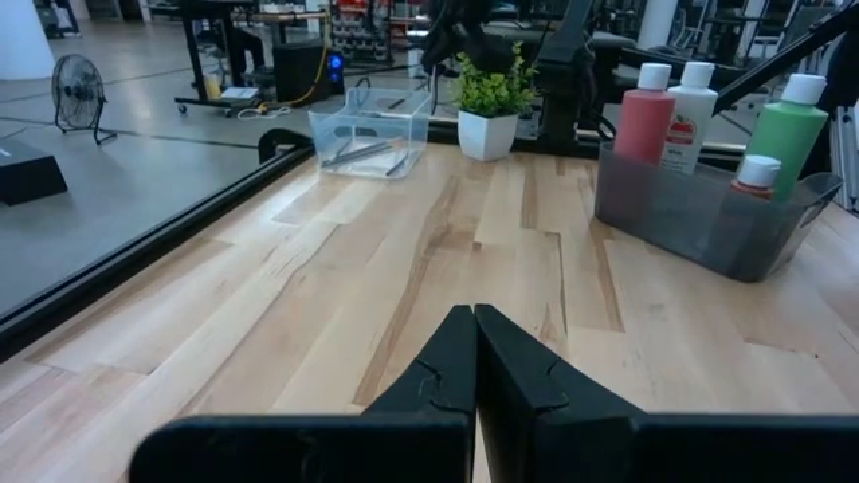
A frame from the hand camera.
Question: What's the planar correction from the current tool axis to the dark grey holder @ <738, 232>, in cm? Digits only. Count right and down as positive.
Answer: (26.0, 6.5)

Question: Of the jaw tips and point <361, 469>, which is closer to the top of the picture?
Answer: the jaw tips

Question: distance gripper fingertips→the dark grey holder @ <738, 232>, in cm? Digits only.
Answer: 37.9

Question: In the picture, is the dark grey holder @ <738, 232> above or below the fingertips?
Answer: above

